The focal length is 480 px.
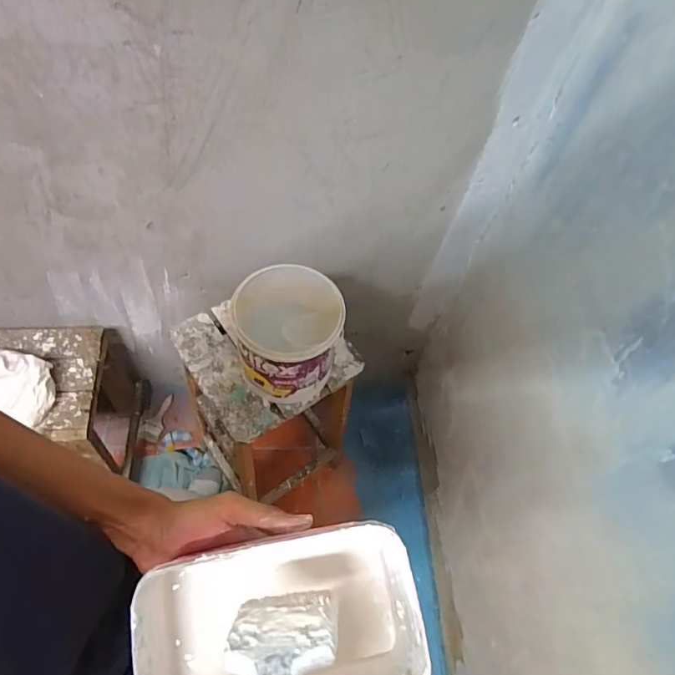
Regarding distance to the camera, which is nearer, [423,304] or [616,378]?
[616,378]

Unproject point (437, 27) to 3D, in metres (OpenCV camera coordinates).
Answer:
(0.137, -0.443, 0.697)

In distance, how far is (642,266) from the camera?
635 mm

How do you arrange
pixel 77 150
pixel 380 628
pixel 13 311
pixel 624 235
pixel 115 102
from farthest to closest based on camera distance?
pixel 13 311, pixel 77 150, pixel 115 102, pixel 624 235, pixel 380 628

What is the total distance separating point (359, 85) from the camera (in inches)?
29.75

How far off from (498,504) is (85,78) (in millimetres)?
1050

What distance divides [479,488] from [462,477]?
0.393 ft

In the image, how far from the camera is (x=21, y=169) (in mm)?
835

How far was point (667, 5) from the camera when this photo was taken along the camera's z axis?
59.4cm

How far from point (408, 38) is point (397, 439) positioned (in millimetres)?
1109

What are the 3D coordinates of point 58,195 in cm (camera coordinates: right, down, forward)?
(-55.5, -28.2, 88.9)

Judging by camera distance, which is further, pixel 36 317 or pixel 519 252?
pixel 36 317

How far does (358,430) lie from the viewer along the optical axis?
155.1 centimetres

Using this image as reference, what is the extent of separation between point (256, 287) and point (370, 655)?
57.3 cm

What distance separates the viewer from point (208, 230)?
978 millimetres

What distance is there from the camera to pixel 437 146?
2.837 feet

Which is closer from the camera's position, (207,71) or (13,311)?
(207,71)

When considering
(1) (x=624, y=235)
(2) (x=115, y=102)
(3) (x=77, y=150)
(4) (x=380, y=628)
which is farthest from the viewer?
(3) (x=77, y=150)

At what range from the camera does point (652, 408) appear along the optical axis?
2.045ft

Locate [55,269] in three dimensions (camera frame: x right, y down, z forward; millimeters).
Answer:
(-668, -161, 1062)

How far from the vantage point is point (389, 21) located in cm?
68.1

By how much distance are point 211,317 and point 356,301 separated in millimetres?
418

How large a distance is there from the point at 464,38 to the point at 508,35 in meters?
0.061
